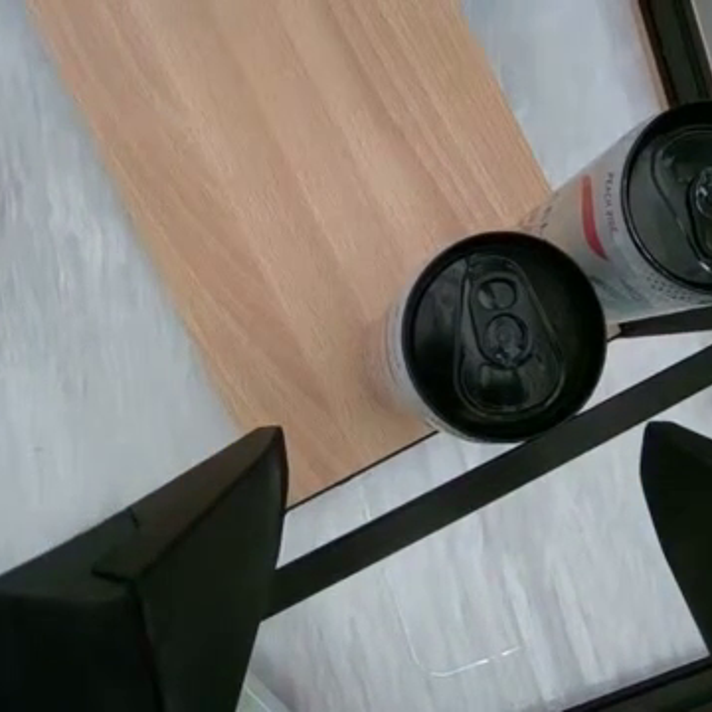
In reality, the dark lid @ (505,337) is 5.3 cm wide.
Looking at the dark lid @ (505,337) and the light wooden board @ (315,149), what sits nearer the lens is the dark lid.
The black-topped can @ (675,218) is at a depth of 17.4 cm.
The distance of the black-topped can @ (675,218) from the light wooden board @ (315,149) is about 19.6 cm.
